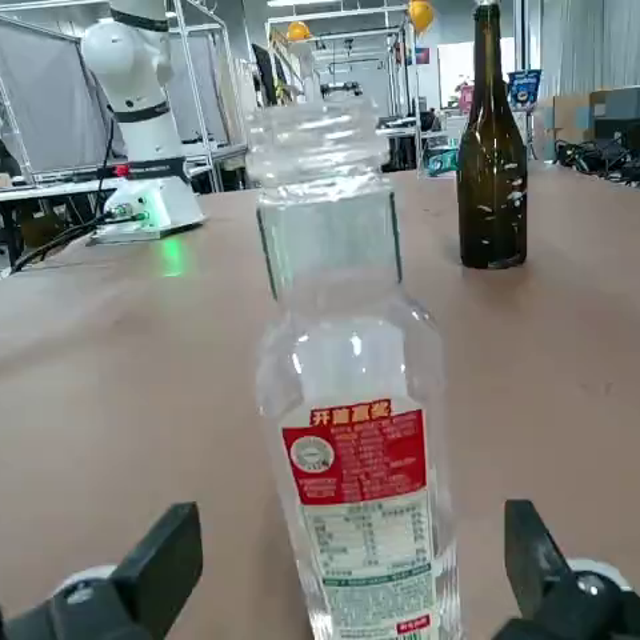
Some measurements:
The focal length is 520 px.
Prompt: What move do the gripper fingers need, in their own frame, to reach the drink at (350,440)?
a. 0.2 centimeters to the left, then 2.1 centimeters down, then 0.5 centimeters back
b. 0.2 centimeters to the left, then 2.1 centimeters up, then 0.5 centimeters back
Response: b

